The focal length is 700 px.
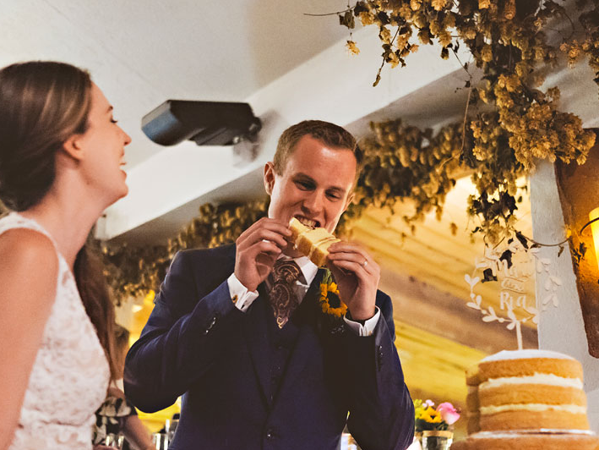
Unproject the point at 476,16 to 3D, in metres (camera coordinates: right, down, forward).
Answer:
(0.72, -0.85, 2.85)

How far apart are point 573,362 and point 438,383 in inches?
268

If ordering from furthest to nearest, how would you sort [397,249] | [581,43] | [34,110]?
[397,249], [581,43], [34,110]

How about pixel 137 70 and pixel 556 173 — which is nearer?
pixel 556 173

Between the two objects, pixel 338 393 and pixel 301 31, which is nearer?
pixel 338 393

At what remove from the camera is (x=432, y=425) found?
11.7 ft

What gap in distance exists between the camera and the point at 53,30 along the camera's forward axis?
4531 mm

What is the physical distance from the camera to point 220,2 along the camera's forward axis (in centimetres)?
404

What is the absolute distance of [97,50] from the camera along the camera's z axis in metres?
4.63

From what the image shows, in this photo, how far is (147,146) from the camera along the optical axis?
566 cm

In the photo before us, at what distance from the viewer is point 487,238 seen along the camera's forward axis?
3.02 metres

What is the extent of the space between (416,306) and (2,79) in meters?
5.84

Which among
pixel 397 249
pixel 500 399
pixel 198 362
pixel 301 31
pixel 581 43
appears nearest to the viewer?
pixel 500 399

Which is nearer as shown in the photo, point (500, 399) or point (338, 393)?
point (500, 399)

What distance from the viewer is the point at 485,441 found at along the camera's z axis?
1.16 metres

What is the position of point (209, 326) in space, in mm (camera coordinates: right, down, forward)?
(-201, 225, 1567)

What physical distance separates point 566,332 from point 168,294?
1.77 metres

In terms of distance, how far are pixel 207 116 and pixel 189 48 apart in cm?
43

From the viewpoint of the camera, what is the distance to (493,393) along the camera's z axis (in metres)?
1.29

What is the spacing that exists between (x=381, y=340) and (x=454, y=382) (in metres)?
6.74

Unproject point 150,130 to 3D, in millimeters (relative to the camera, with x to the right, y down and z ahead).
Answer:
(-978, -620, 4630)

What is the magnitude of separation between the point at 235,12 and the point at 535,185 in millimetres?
2026

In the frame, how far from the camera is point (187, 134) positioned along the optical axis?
453 centimetres
